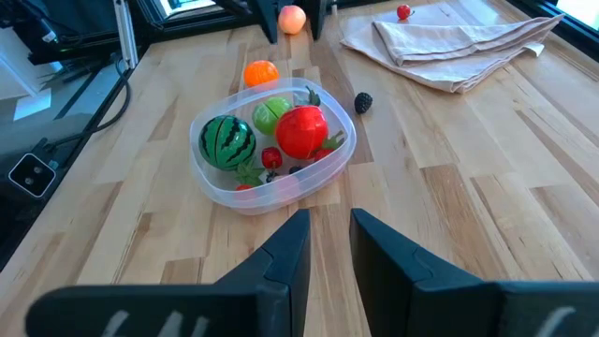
<question>Measured from the camera, is the dark berry at pixel column 361, row 103 farther than the folded cloth at pixel column 449, row 47? (yes/no)</question>
<answer>no</answer>
<question>How much distance separates the camera from the spot at pixel column 493, row 266 (cm)?</question>
<answer>approximately 23.8 cm</answer>
<question>Which one is more in the foreground, the spot at pixel column 370, row 314 or the spot at pixel column 34, row 300?</question>
<answer>the spot at pixel column 370, row 314</answer>
<question>In this photo, does the spot at pixel column 442, row 253 lie less than 16 cm from the point the shot was taken from? (yes/no)</question>
<answer>no</answer>
<question>Check whether the spot at pixel column 522, row 241 lies at a greater depth than the spot at pixel column 383, row 27. (yes/no)</question>
<answer>no</answer>
<question>How far off is the spot at pixel column 282, row 132 from whoever took this picture (cm)?</question>
<answer>approximately 31.2 cm</answer>
